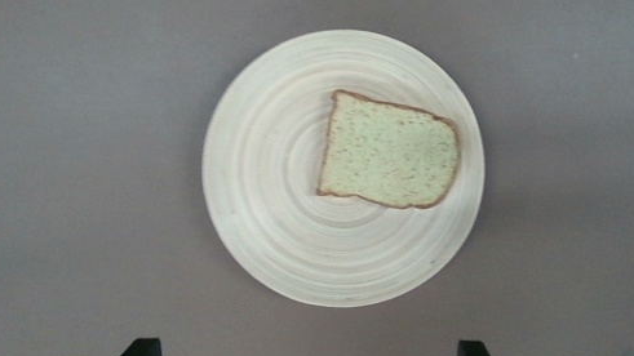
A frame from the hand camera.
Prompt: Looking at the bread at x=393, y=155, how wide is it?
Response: The bread at x=393, y=155 is roughly 14.3 centimeters across.

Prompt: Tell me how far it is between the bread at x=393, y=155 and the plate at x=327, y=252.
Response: The vector from the bread at x=393, y=155 to the plate at x=327, y=252 has a length of 13.5 centimeters.

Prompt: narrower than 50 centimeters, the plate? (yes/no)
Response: yes

